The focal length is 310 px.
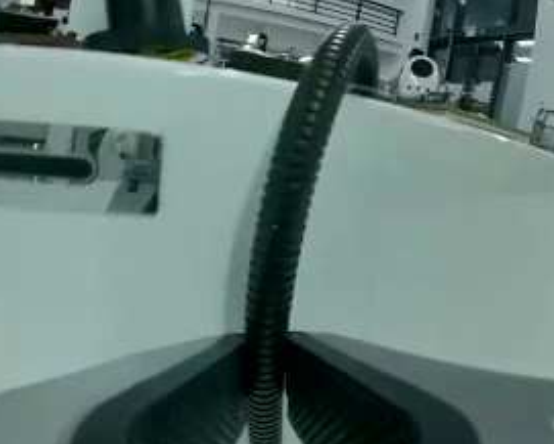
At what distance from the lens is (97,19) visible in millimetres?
2029

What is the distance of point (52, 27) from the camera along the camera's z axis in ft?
3.432

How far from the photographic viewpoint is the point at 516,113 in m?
4.704

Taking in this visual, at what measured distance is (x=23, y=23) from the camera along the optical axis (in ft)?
3.040

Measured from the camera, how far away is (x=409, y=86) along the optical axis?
7.047 ft

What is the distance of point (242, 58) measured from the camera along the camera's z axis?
1861mm

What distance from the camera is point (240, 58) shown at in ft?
6.101

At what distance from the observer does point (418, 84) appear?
2105 mm

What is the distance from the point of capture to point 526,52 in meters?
4.340
